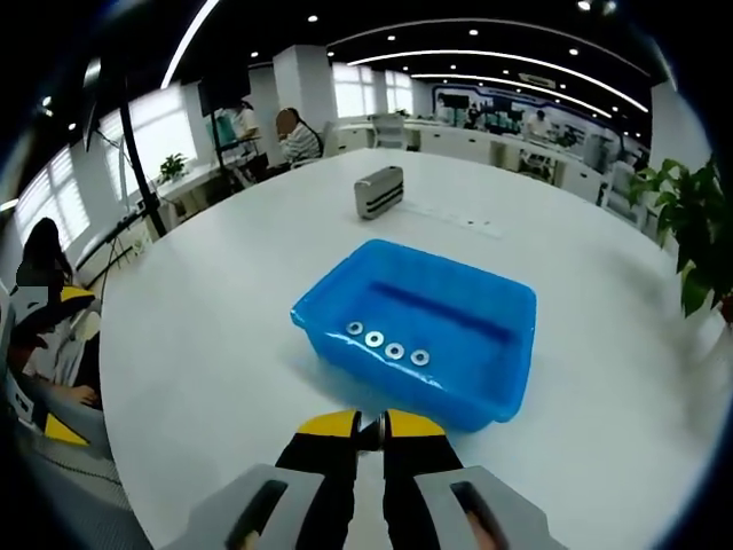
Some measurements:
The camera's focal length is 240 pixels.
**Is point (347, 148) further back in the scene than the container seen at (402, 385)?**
Yes.

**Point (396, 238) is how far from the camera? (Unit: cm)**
About 33.6 centimetres.

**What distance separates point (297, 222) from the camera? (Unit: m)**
About 0.403 metres.

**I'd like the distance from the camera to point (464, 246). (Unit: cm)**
About 31.3 centimetres.

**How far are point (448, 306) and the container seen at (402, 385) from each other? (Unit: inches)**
About 4.1 inches.

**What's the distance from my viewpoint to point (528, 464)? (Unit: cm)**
About 11.3 centimetres.

